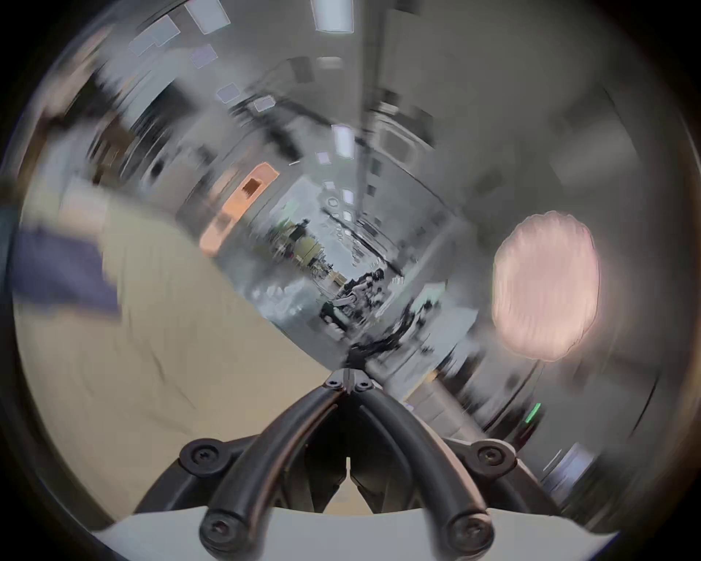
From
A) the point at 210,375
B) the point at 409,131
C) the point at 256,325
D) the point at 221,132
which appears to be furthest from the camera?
the point at 221,132

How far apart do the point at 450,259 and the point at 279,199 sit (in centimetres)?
616.4

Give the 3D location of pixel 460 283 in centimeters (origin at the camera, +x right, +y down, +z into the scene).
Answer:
(369.7, 8.6, 637.8)

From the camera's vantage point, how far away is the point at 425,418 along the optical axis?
837 mm

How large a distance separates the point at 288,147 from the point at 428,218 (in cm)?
591.4

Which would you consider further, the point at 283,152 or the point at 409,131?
the point at 283,152

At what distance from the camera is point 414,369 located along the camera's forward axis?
2.96 meters

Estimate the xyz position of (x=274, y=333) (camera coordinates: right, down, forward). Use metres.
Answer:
(-0.404, 0.279, 1.025)

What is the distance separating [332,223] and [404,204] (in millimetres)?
2975

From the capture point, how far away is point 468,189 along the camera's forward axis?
16.205 feet

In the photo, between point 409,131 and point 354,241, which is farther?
point 354,241

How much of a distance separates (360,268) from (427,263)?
2.41m

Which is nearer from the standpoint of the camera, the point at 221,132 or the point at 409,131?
the point at 409,131

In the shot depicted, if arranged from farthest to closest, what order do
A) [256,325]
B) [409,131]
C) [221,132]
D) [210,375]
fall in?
1. [221,132]
2. [409,131]
3. [256,325]
4. [210,375]

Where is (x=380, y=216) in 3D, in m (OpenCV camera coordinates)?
(1.139, -2.497, 7.762)

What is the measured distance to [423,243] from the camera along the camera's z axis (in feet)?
24.91

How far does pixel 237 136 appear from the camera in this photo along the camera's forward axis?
578.9 cm

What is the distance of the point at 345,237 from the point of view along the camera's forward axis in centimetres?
741.7

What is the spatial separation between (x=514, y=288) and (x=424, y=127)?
500.0 cm

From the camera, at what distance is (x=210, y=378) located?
449mm

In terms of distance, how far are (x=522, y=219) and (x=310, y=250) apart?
688.2 centimetres

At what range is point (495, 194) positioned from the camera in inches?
168.69

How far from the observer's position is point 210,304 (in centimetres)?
74.5
